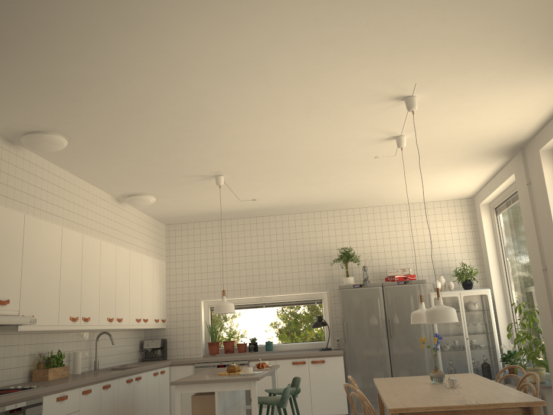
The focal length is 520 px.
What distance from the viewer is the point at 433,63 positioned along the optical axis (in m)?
3.45

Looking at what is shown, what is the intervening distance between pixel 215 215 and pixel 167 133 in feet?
10.8

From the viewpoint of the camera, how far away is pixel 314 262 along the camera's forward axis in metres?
7.58

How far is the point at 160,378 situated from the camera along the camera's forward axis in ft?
21.7

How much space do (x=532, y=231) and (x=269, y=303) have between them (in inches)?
150

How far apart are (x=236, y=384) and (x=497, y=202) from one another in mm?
4286

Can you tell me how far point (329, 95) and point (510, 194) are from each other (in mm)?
3589

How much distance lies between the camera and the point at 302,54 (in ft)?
10.6

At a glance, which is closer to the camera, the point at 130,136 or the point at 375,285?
the point at 130,136

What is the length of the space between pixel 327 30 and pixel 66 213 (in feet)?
11.0

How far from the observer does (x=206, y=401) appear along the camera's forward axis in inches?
186

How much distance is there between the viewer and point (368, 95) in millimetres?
3888

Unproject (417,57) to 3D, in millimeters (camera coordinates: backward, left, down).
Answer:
(-3359, -912, -969)

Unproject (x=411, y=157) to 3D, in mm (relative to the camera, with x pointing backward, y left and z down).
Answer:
(-5445, -1406, -518)

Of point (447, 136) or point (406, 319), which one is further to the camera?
point (406, 319)

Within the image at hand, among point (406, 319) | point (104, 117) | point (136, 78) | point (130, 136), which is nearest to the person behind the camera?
point (136, 78)

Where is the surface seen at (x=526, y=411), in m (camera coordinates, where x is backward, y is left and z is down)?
(-3.12, -1.49, 1.21)

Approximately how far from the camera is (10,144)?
14.2 feet

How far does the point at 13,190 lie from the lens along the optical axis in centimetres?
431

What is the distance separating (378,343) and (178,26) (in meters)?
5.09

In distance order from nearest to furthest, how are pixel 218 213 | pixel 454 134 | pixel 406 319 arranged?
pixel 454 134, pixel 406 319, pixel 218 213

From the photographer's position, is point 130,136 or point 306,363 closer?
point 130,136

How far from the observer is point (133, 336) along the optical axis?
728cm
